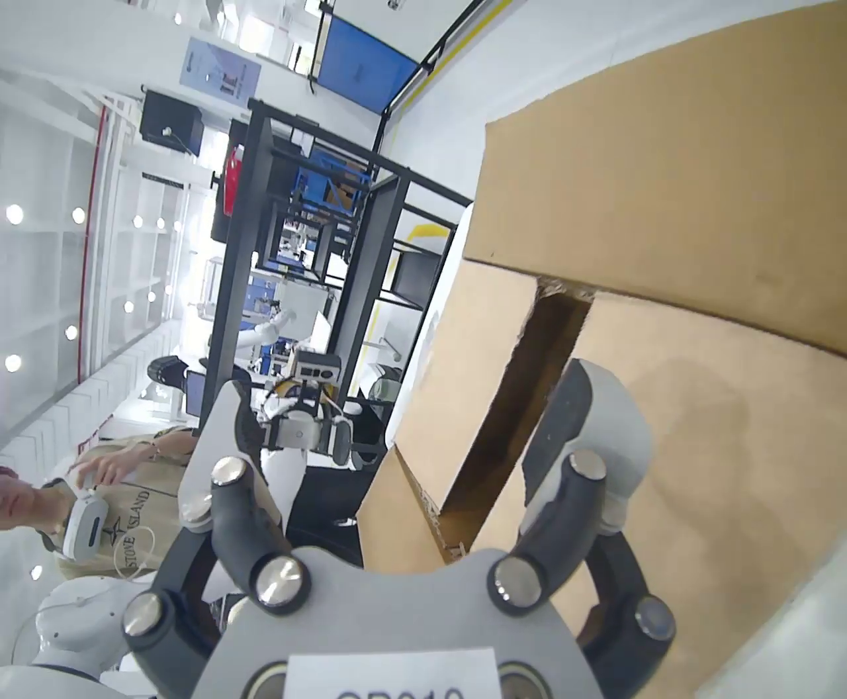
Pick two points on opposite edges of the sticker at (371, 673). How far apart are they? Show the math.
Actual size ≈ 3.2 cm
Edge pixels: (286, 673), (497, 673)
Size in pixels = 497 − 286 = 211 px
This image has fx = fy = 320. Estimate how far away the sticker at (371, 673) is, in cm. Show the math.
Distance = focal length × actual size ÷ size in pixels = 320 × 3.2 ÷ 211 = 4.9 cm
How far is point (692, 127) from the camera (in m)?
0.13
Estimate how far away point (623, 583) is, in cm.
7.1
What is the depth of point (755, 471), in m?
0.11
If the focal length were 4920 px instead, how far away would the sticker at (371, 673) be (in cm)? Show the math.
Distance = focal length × actual size ÷ size in pixels = 4920 × 3.2 ÷ 211 = 74.6 cm
